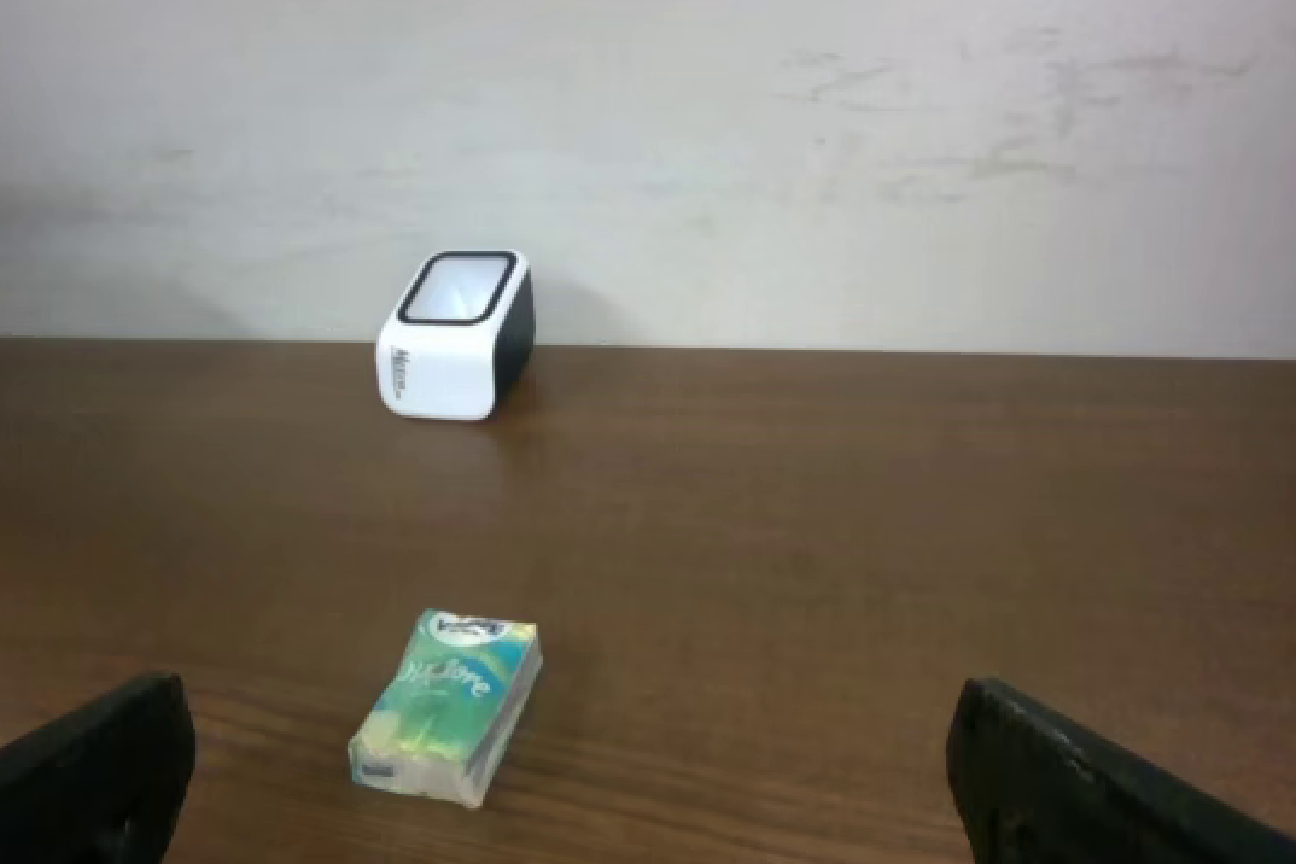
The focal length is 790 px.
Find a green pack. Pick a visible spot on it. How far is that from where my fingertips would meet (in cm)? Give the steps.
Where the fingertips would meet: pixel (565, 714), depth ≈ 9.5 cm
Green pack: pixel (425, 746), depth ≈ 27.6 cm
Ahead = object depth - fingertip depth = 27.6 - 9.5 = 18.1 cm
Right of the fingertips ≈ -5.0 cm
Down from the fingertips ≈ 7.8 cm
Straight-line distance = sqrt(ahead^2 + right^2 + down^2) = sqrt(18.1^2 + (-5.0)^2 + 7.8^2) = 20.3 cm
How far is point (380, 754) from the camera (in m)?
0.281
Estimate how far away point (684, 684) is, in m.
0.325
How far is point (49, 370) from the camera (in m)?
0.731
